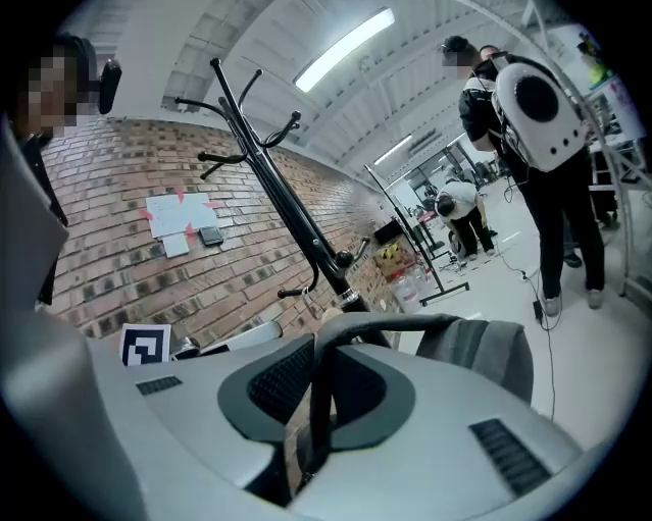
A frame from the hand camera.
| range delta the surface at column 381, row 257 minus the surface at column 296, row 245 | 78.4 cm. |
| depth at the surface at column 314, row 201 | 141.6 cm. |
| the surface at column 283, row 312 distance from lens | 68.9 cm. |
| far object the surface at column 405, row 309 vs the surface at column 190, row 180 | The surface at column 405, row 309. |
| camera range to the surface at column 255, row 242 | 75.0 cm. |
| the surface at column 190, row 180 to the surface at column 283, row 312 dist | 82.9 cm. |
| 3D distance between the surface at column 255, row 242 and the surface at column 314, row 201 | 85.6 cm. |
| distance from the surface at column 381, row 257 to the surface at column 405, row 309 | 70.1 cm. |
